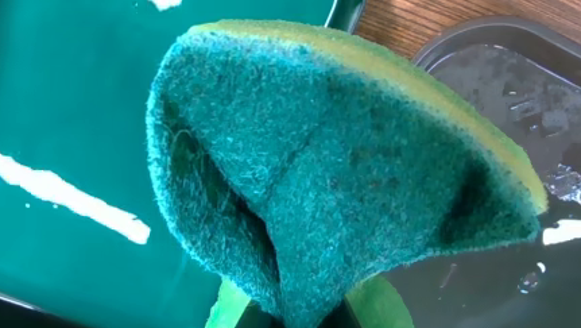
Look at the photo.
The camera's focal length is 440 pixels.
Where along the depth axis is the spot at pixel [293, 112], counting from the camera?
Roughly 6.5 cm.
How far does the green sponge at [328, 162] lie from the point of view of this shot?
Roughly 6.8 cm.
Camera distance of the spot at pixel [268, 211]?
Roughly 7.4 cm.
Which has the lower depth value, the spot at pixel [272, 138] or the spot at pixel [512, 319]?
The spot at pixel [272, 138].
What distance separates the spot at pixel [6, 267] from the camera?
Roughly 27.2 cm.
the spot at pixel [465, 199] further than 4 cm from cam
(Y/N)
Y.
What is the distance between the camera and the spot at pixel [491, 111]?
Roughly 22.5 cm.
